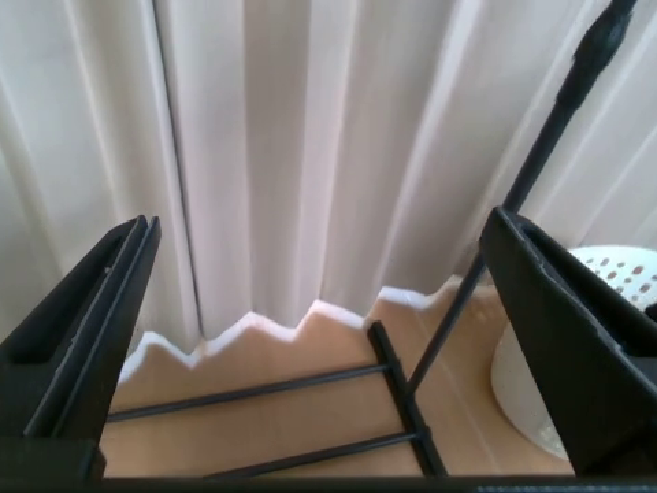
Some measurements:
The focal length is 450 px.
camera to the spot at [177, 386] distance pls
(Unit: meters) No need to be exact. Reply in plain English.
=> In camera coordinates, the spot at [177, 386] has a depth of 0.99 metres.
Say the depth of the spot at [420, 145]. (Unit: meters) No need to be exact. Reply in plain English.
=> The depth of the spot at [420, 145] is 0.81 metres.
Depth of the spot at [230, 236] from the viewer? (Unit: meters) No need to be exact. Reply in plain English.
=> From the lens, the spot at [230, 236] is about 0.87 metres away.
